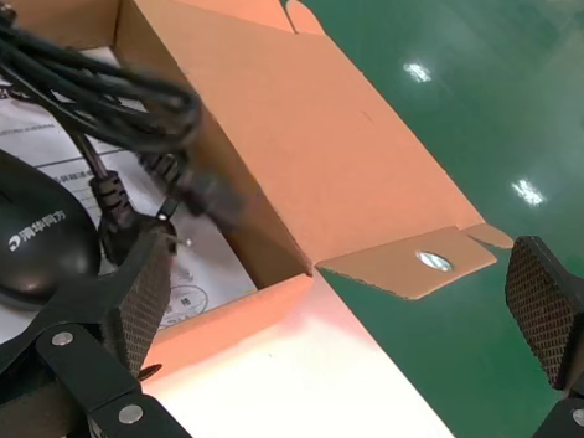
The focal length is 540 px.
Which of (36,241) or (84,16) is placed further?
(84,16)

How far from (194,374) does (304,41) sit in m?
0.304

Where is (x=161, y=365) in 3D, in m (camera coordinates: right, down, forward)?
(-0.060, 0.068, 0.254)

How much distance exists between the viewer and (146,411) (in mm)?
81

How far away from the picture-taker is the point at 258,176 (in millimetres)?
306

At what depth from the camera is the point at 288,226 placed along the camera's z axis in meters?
0.291

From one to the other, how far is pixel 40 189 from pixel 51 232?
0.025 meters

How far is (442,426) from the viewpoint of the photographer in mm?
321

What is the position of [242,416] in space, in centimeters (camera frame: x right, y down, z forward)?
(-2.5, 10.2, 27.9)

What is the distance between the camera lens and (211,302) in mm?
304

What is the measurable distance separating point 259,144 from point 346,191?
64 millimetres

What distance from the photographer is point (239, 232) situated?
12.67 inches

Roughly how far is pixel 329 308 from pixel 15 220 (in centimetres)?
18.6

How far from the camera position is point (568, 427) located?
77mm

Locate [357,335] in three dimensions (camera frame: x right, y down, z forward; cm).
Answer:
(4.2, 7.4, 34.0)

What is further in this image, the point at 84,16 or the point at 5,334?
the point at 84,16

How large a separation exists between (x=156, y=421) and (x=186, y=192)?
23.6 cm

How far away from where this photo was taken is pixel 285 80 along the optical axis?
401 mm

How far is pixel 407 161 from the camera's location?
43.2cm
